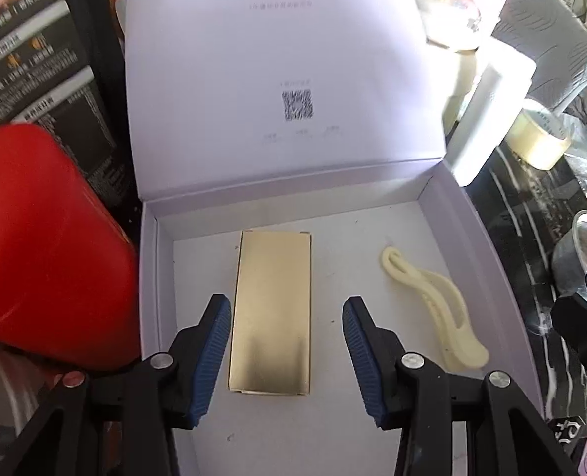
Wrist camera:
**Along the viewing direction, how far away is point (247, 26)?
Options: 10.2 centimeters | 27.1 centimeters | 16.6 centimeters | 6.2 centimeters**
16.6 centimeters

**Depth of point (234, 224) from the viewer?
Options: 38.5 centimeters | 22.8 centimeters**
22.8 centimeters

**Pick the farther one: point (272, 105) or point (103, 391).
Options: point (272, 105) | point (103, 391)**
point (272, 105)

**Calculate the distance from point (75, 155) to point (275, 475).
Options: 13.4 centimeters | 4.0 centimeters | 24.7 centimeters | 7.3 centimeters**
24.7 centimeters

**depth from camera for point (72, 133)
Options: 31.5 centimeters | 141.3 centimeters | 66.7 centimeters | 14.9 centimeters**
14.9 centimeters

